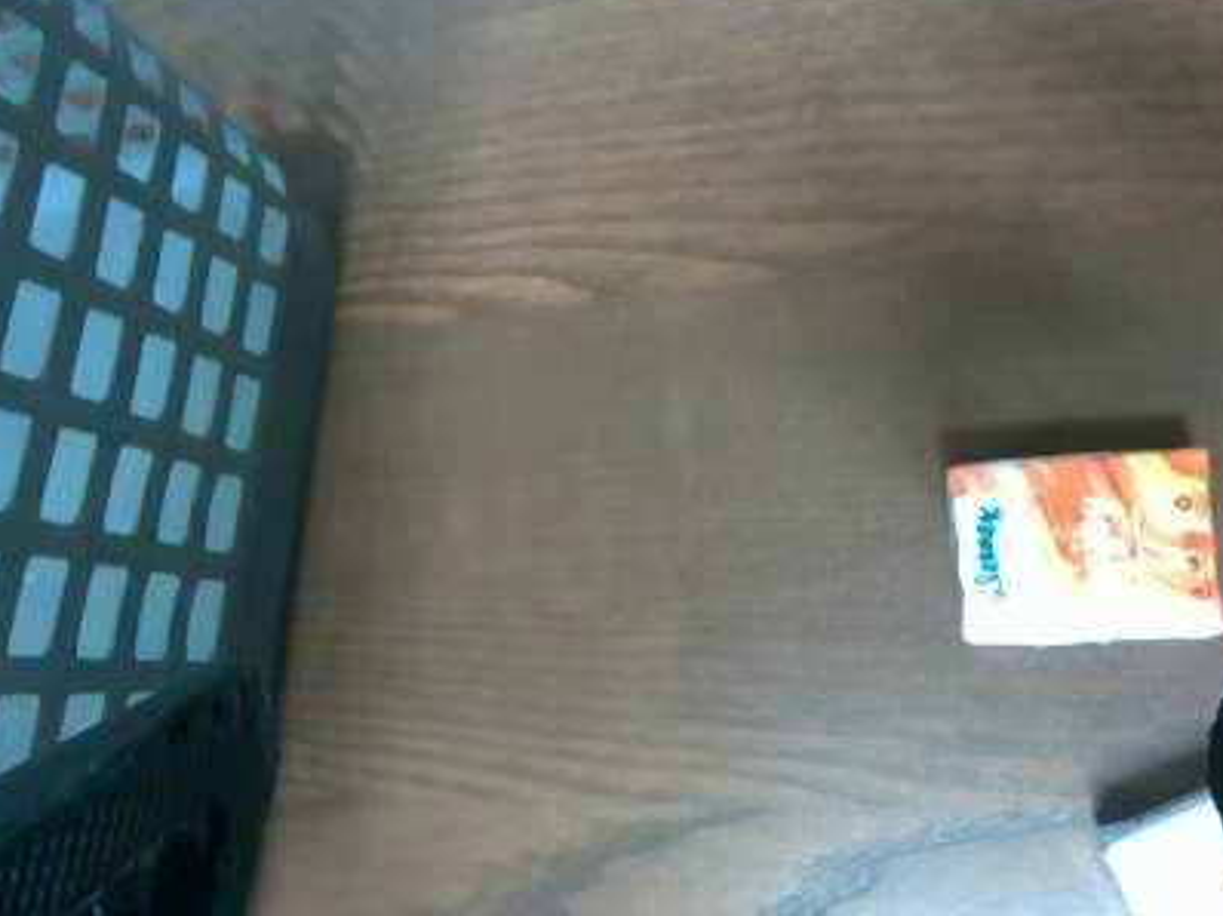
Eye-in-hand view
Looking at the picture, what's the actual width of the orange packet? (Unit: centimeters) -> 7.0 cm.
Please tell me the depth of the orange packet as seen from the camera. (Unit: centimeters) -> 27.9 cm.
